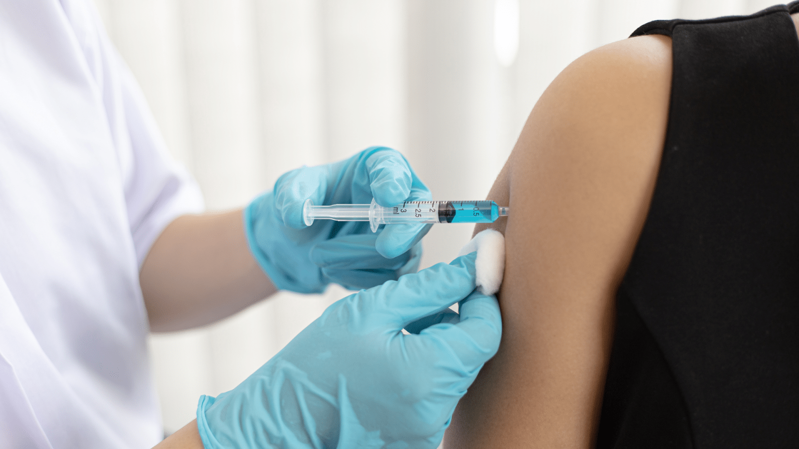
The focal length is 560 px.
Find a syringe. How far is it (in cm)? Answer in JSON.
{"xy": [407, 212], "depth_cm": 30.0}
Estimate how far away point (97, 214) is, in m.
0.333
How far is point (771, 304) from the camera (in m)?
0.219
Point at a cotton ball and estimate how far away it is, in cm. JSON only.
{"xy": [487, 259], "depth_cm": 26.1}
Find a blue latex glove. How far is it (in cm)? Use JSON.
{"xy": [337, 238], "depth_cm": 33.8}
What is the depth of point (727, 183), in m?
0.216
